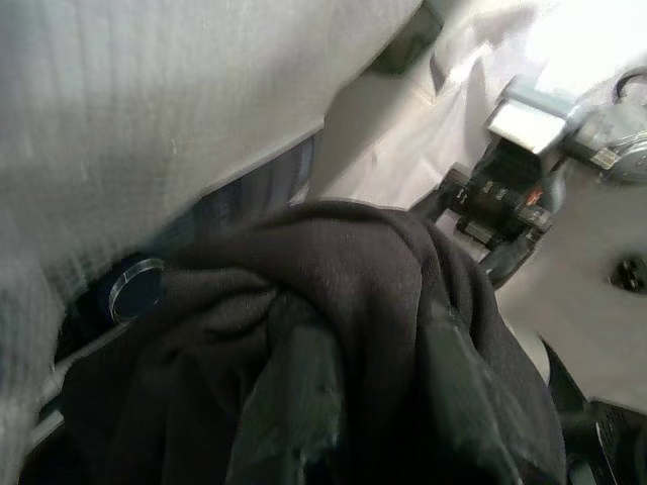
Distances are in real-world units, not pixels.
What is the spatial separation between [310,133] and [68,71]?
0.267 m

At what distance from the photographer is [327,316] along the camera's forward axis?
7.6 cm

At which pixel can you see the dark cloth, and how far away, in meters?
[333,294], 0.077 meters

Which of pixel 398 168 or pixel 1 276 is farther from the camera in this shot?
pixel 398 168

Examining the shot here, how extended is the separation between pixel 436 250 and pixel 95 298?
0.231 meters

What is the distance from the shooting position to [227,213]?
0.368 meters

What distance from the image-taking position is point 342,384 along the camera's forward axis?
0.065m

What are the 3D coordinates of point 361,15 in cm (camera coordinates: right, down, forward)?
(2.2, -14.7, 26.6)

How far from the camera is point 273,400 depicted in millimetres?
63

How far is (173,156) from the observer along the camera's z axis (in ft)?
0.647

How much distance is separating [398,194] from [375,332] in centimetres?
42.9

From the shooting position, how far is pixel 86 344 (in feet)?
0.901

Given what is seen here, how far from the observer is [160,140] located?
179mm

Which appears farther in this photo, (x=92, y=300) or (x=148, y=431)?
(x=92, y=300)

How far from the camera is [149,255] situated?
0.916 feet

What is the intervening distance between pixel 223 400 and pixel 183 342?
1.9 centimetres

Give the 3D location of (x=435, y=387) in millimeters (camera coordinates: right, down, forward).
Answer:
(17, 23, 64)

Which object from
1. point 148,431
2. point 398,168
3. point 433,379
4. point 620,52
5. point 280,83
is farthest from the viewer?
point 398,168
